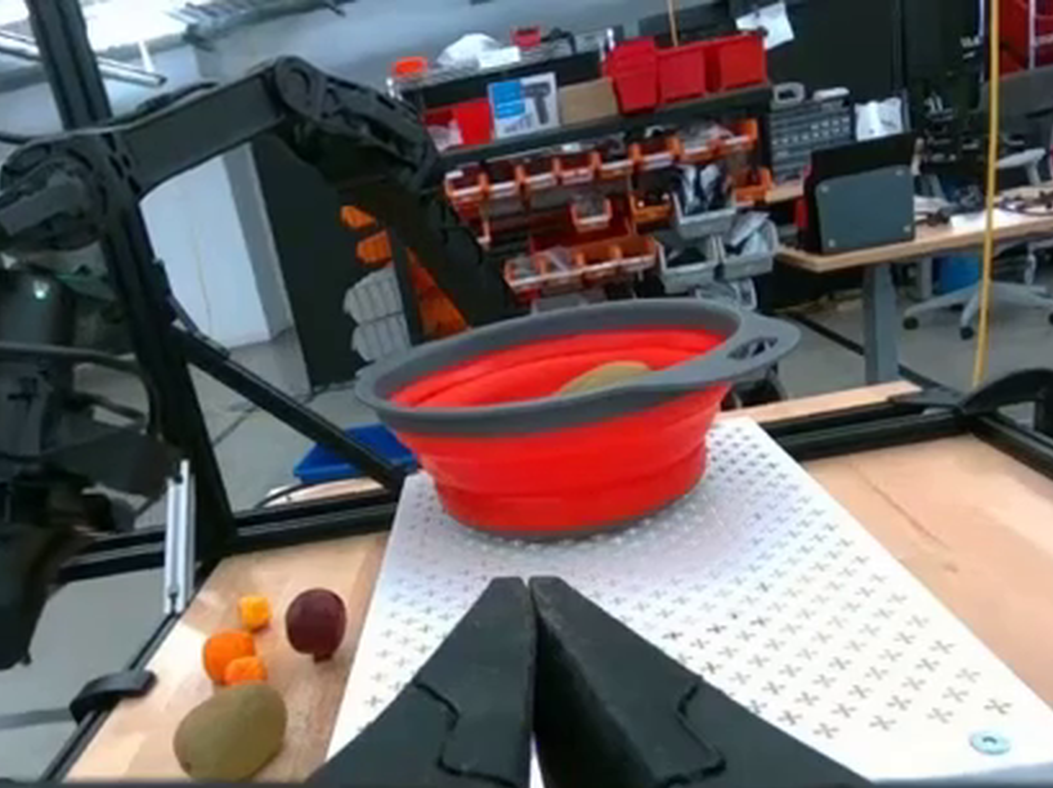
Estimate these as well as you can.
<question>After a left-right mirror of this image, would the part of the white perforated rack at (750, 578) sit in the left or right half?</question>
<answer>Left.</answer>
<question>If this photo were printed on thin paper and viewed from the front, which side would the white perforated rack at (750, 578) be on, right or left?</question>
<answer>Right.</answer>
<question>Suppose you stand behind the camera facing the same way. Which shoulder, right or left, is the dark red fruit at (315, 619) farther from?</question>
<answer>Right.</answer>
